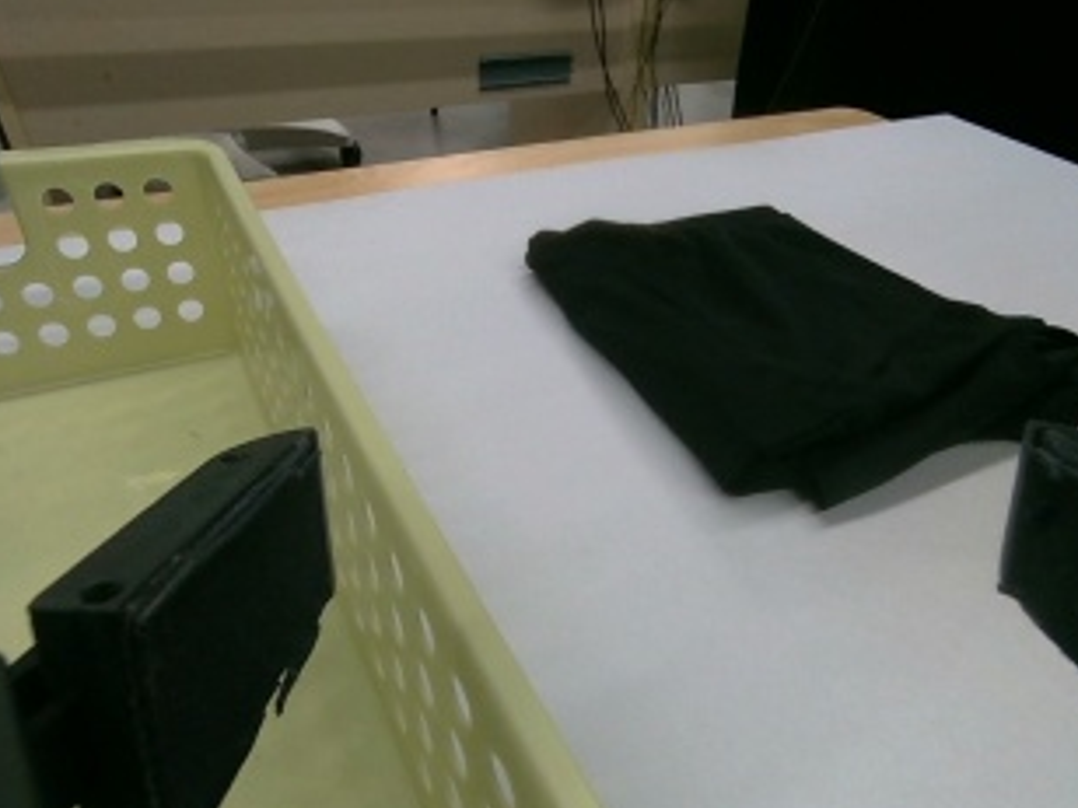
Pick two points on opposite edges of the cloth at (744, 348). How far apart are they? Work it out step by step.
Real size ~ 20.5 cm
Opposite edges: (526, 258), (969, 441)
Size in the image = sqrt((969 - 526)**2 + (441 - 258)**2) = 479 px
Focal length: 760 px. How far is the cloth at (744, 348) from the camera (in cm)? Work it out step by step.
Distance = focal length * real size / size in the image = 760 * 20.5 / 479 = 32.5 cm
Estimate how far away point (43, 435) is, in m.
0.260
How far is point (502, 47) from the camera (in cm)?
144.2
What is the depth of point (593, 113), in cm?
169.0
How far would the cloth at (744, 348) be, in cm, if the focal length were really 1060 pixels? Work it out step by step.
Distance = focal length * real size / size in the image = 1060 * 20.5 / 479 = 45.4 cm
